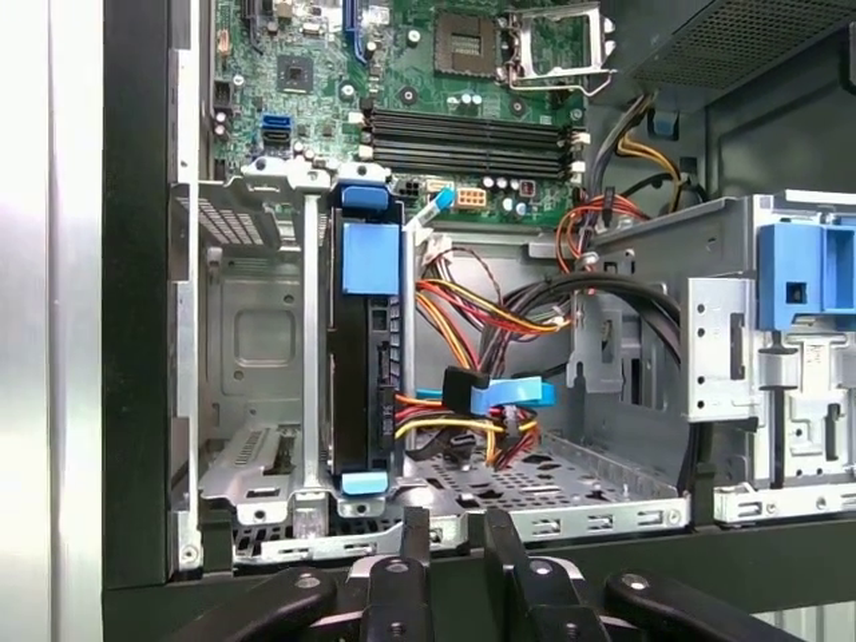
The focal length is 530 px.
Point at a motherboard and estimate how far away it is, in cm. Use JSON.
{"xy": [393, 83], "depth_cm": 34.7}
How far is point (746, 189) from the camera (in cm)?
37.0
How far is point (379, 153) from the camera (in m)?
0.338
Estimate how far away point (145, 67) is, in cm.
16.8
